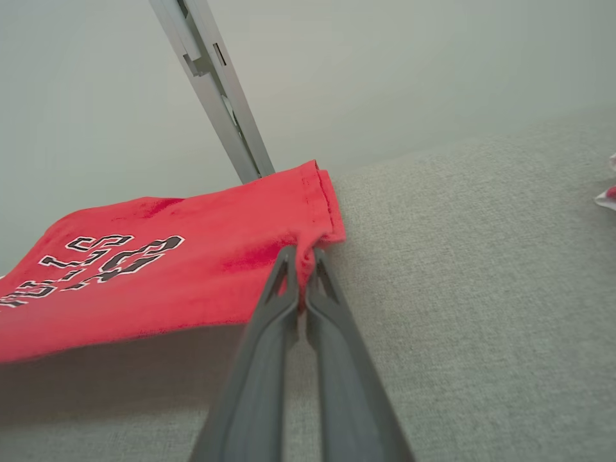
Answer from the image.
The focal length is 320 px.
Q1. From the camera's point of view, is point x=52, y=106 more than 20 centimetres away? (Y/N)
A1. Y

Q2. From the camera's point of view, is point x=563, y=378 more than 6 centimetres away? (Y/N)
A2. Y

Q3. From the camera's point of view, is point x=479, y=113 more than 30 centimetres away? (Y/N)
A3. Y

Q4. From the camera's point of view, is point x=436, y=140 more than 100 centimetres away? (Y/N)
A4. N

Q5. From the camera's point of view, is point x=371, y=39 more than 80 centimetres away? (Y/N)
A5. N

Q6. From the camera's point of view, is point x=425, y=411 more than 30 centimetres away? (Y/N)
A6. N

